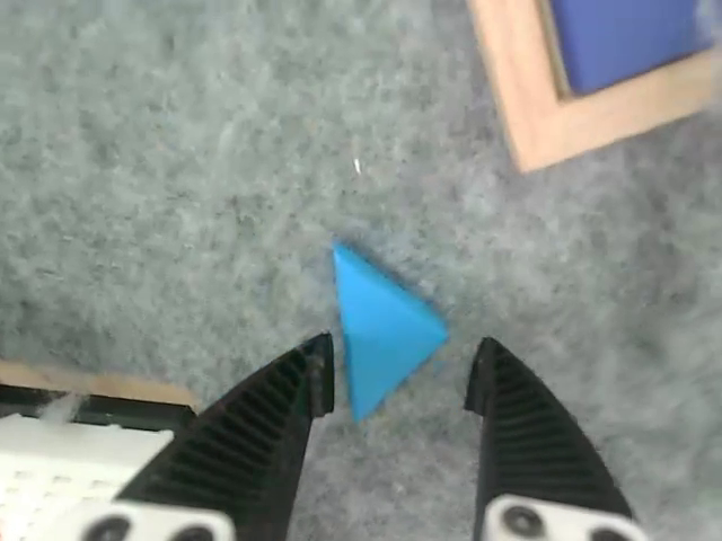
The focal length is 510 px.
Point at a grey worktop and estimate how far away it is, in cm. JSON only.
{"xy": [170, 135], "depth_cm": 10.6}
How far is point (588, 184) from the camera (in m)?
0.107
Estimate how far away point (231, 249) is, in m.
0.118
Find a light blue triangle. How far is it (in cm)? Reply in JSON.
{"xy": [384, 327], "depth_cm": 11.7}
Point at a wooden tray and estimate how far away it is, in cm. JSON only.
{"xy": [542, 113], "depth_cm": 9.1}
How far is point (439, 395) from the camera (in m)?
0.136
